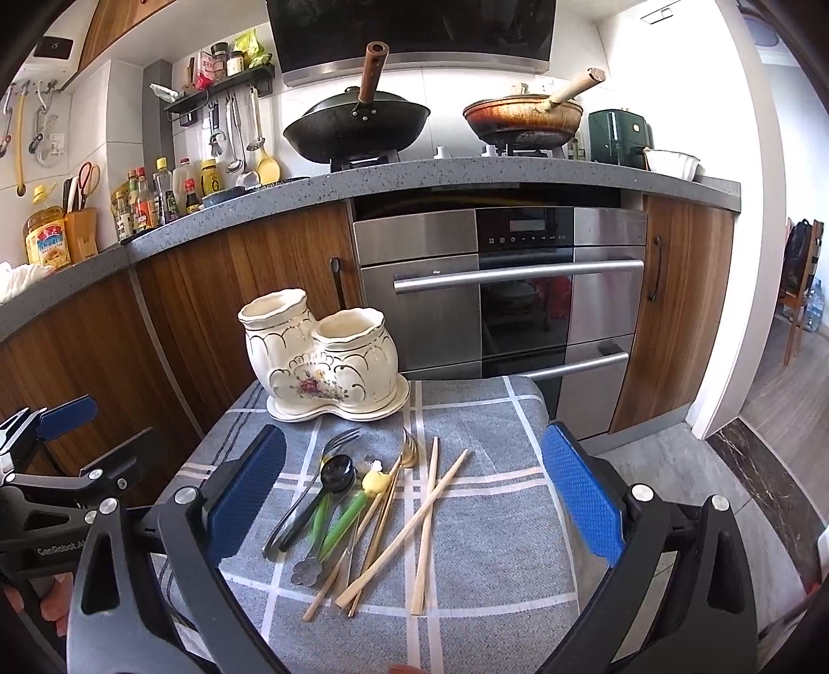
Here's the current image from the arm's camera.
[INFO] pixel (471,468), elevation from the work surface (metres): 0.000
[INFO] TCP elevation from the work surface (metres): 0.159
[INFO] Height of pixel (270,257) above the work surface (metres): 0.179
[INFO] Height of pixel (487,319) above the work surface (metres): 0.000
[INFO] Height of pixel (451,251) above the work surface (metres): 0.138
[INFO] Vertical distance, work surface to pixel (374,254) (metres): 0.150
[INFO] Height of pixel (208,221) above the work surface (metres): 0.270
